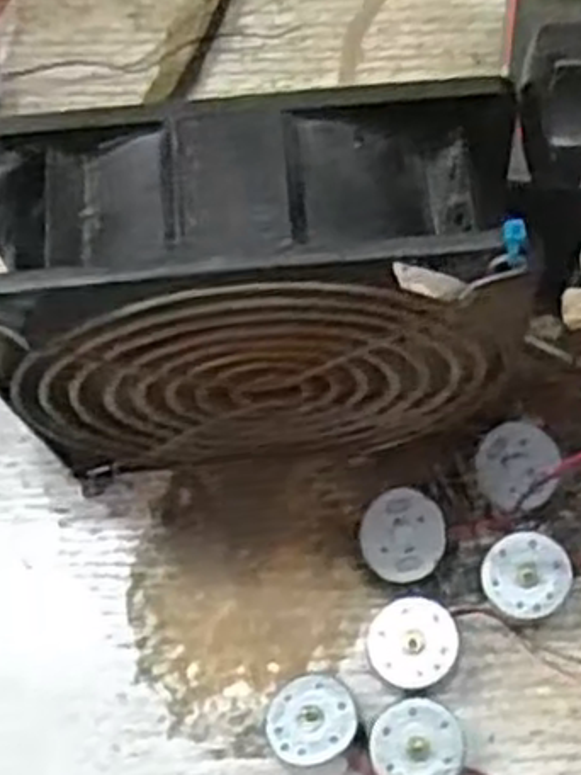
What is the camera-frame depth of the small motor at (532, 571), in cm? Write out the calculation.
Edge pixels: (480, 575), (574, 575)
True span across the view ≈ 2.5 cm
Apparent span = 574 − 480 = 94 px
Focal length ≈ 1150 px
Distance from the camera = focal length × true span ÷ apparent span = 1150 × 2.5 ÷ 94 = 30.6 cm
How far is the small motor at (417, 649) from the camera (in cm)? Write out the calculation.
Edge pixels: (364, 643), (460, 643)
True span across the view ≈ 2.5 cm
Apparent span = 460 − 364 = 96 px
Distance from the camera = focal length × true span ÷ apparent span = 1150 × 2.5 ÷ 96 = 29.9 cm
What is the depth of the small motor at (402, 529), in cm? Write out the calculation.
Edge pixels: (402, 487), (402, 584)
True span across the view ≈ 2.6 cm
Apparent span = 584 − 487 = 97 px
Distance from the camera = focal length × true span ÷ apparent span = 1150 × 2.6 ÷ 97 = 30.8 cm
